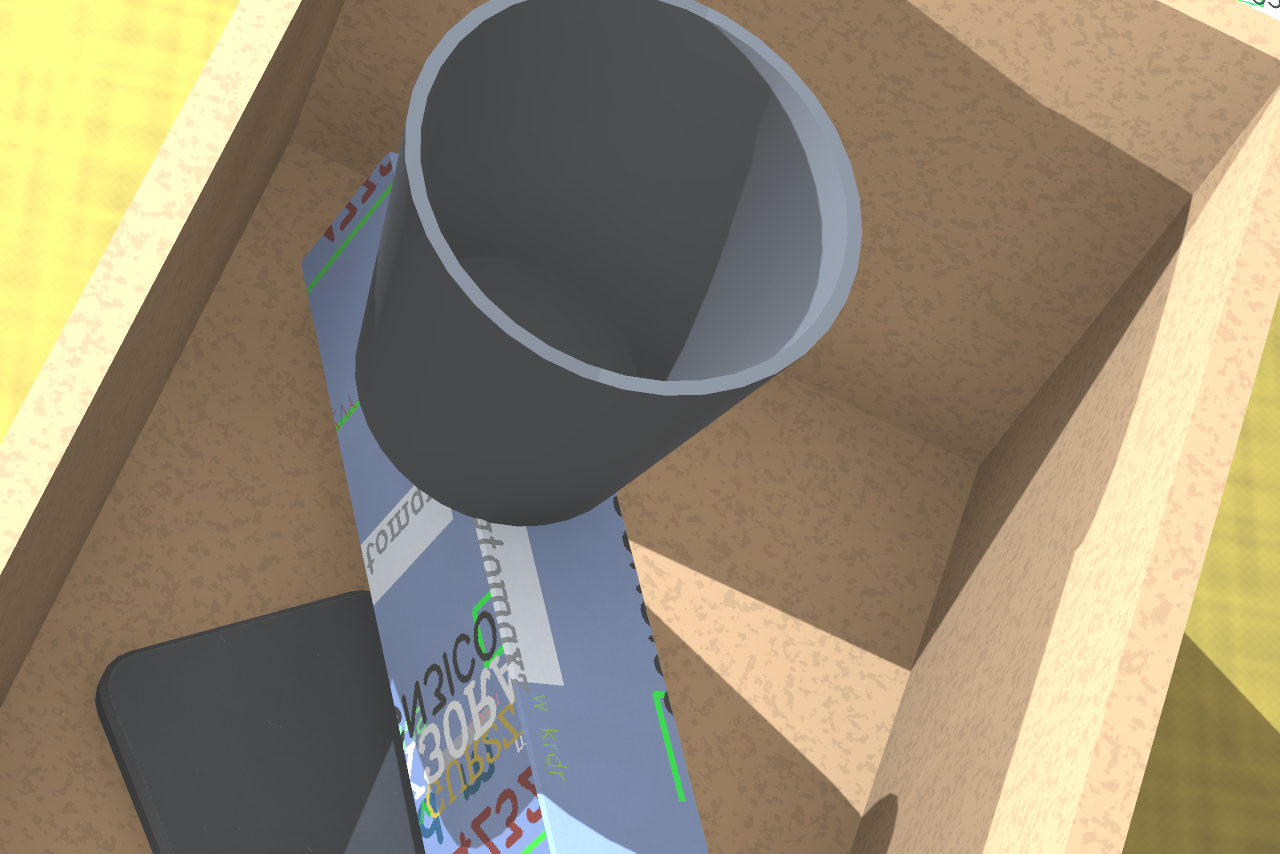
the cup at (597, 244) depth estimate: 0.75 meters
camera range to the spot at pixel (131, 495): 0.77 meters
the spot at pixel (1065, 478) to the spot at pixel (207, 533) dist: 0.19 meters
depth of the spot at pixel (241, 250): 0.81 meters
the spot at pixel (207, 533) camera distance: 0.77 meters
the spot at pixel (1065, 478) z-depth: 0.74 meters
d(the cup at (597, 244), the spot at pixel (915, 392)): 0.12 meters
